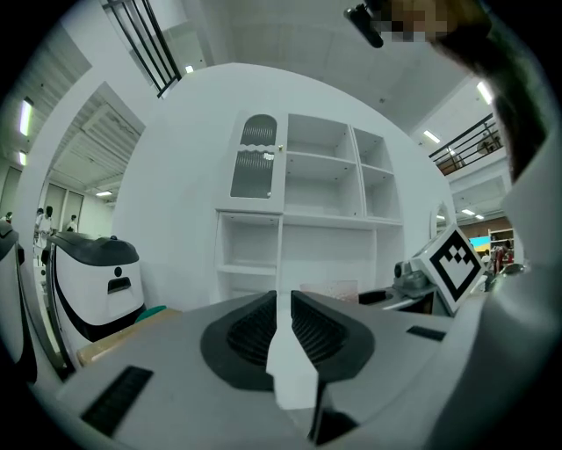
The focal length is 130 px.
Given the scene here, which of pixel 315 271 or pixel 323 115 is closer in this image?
pixel 315 271

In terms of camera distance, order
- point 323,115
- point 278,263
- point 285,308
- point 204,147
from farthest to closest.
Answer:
point 323,115 > point 204,147 > point 285,308 > point 278,263

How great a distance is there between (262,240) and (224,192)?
0.353m

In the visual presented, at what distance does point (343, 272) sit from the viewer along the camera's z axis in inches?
30.83

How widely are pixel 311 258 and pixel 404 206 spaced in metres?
0.957

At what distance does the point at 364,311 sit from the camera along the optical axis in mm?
63

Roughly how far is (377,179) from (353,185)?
24.7cm

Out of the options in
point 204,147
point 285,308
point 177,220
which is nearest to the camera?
point 285,308

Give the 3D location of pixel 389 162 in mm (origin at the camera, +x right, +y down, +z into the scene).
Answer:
(689, -408, 664)

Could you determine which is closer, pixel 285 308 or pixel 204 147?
pixel 285 308

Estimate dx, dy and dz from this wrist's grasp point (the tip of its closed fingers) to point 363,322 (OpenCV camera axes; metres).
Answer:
(0.033, -0.005, -0.058)

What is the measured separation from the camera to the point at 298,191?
0.830 metres

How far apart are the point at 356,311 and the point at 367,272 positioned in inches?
37.31

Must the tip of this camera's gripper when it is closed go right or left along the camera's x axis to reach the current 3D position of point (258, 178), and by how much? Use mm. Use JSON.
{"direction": "left", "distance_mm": 111}

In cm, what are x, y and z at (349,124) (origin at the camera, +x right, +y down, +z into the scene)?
(43.0, -64.9, 67.2)

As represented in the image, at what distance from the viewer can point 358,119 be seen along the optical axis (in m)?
1.007

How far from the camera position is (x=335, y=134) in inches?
29.85

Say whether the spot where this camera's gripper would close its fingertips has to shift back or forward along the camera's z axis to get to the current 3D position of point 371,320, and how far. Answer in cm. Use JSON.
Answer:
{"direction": "back", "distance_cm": 5.8}

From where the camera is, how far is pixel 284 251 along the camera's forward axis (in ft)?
2.552

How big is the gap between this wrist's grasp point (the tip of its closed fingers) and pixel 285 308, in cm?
72.5

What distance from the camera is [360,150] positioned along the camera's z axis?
84.9 cm

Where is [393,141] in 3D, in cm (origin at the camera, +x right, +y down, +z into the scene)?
(118.2, -89.5, 100.6)

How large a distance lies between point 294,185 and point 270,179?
305 millimetres

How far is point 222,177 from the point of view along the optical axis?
557 mm

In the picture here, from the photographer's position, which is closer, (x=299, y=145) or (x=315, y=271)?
(x=315, y=271)

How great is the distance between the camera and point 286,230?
79.6 centimetres

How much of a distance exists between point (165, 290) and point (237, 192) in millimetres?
849
